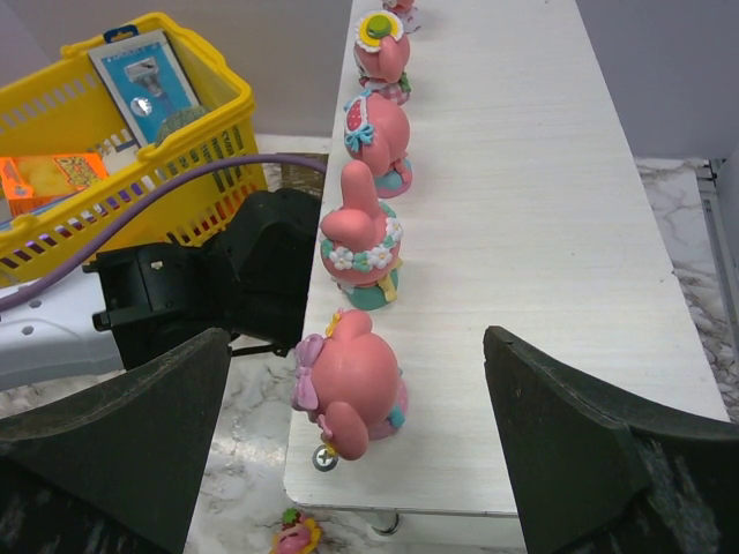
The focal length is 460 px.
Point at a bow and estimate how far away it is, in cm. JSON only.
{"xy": [360, 137], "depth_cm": 24.9}
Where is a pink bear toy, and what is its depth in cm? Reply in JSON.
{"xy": [350, 387], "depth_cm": 16.9}
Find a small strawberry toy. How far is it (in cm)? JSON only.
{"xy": [298, 537], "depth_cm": 45.5}
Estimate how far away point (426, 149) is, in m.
0.311
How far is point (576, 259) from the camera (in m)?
0.251
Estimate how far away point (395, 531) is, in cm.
43.8
